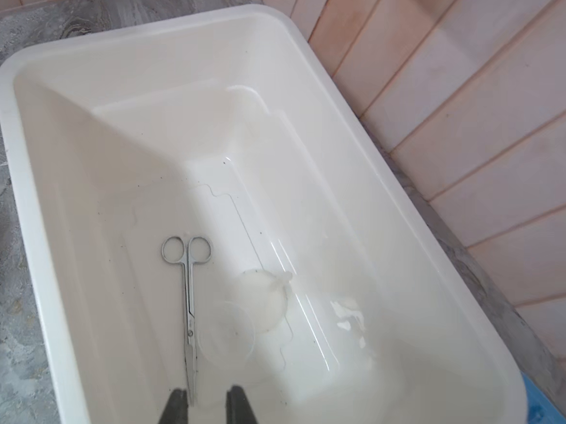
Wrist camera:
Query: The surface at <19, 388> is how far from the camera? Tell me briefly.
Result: From where the picture was taken, the surface at <19, 388> is about 248 millimeters away.
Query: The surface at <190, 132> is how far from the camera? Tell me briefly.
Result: From where the picture was taken, the surface at <190, 132> is about 352 millimeters away.
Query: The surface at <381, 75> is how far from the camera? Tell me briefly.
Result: From where the picture was taken, the surface at <381, 75> is about 470 millimeters away.
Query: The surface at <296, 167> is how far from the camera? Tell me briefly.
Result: From where the picture was taken, the surface at <296, 167> is about 320 millimeters away.
